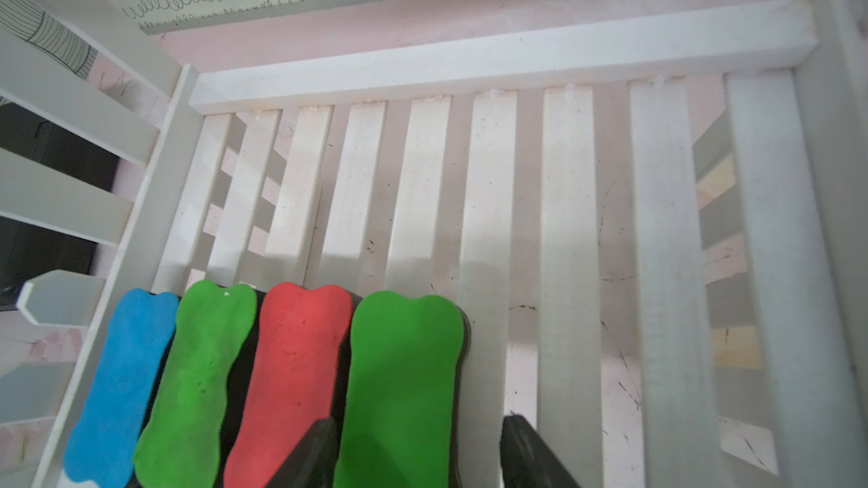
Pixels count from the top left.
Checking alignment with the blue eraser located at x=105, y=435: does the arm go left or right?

Left.

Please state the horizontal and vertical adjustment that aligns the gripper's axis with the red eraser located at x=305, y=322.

Adjust 4.0 cm to the left and 1.3 cm up.

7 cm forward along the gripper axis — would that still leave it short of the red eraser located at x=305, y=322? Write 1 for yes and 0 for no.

0

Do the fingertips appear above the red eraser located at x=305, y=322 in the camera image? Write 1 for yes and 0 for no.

0.

